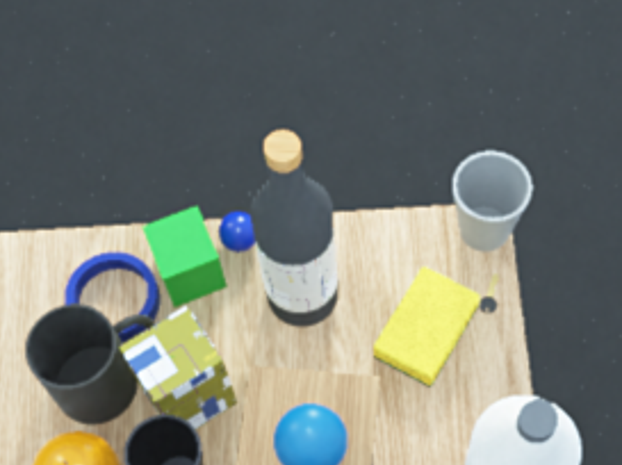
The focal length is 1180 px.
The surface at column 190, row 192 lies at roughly 206.4 cm from the camera.
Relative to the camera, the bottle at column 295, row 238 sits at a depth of 105.6 cm.
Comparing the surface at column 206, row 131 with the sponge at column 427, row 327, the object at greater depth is the surface at column 206, row 131.
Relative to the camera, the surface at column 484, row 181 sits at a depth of 124.0 cm.
